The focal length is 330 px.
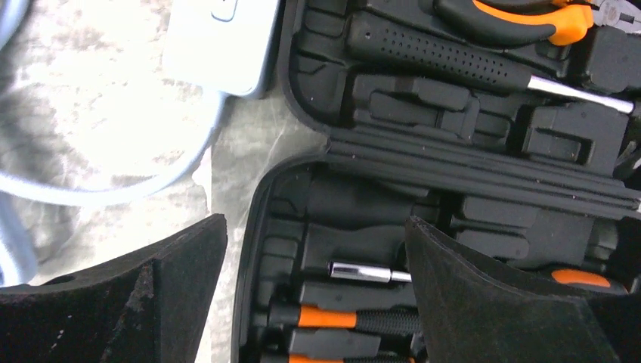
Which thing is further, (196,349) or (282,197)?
(282,197)

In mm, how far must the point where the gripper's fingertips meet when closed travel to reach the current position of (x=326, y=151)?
34

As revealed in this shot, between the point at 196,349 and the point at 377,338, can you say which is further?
the point at 377,338

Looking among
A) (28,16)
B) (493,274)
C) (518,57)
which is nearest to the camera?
(493,274)

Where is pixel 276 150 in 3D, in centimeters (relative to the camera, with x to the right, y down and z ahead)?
(-2.8, -1.7, 18.5)

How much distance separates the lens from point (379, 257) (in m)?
0.185

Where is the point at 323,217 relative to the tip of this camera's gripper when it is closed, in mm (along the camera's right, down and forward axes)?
(4, 1, 26)

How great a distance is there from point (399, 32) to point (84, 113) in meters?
0.163

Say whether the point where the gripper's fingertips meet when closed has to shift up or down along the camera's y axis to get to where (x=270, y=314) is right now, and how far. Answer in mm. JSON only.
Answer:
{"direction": "down", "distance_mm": 52}

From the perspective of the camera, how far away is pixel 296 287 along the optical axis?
17.5 cm

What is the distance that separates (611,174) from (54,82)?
1.035 feet

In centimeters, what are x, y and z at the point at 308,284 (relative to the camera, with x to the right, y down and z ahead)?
(-1.0, 5.5, 17.3)

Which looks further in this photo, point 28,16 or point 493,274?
point 28,16

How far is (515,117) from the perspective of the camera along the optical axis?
0.194m

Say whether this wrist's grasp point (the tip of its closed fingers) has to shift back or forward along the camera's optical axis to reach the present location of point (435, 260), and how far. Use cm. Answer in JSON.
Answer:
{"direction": "back", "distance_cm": 4.6}

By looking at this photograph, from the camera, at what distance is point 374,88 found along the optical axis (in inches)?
6.50

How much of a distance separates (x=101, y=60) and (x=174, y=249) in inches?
4.71

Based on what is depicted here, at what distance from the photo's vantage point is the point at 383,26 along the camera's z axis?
16.1 centimetres

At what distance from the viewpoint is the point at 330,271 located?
175 millimetres

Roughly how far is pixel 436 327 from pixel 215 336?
5.73 inches

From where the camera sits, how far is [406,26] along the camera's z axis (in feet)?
0.546

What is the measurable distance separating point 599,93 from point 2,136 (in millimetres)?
322

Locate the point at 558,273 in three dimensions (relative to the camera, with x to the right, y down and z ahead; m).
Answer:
(0.144, 0.058, 0.202)

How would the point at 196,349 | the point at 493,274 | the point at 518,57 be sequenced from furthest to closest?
the point at 518,57 > the point at 196,349 > the point at 493,274

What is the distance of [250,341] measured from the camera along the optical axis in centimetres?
17.7

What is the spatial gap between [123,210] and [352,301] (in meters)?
0.133

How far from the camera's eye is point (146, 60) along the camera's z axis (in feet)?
0.541
